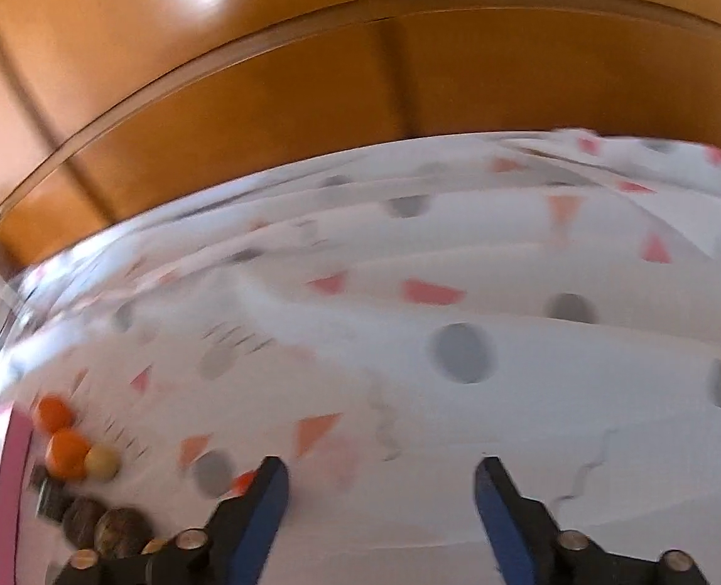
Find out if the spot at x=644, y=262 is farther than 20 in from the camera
no
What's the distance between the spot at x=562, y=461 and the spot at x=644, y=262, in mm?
150
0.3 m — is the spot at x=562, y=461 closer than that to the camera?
yes
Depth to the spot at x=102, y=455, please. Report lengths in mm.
215
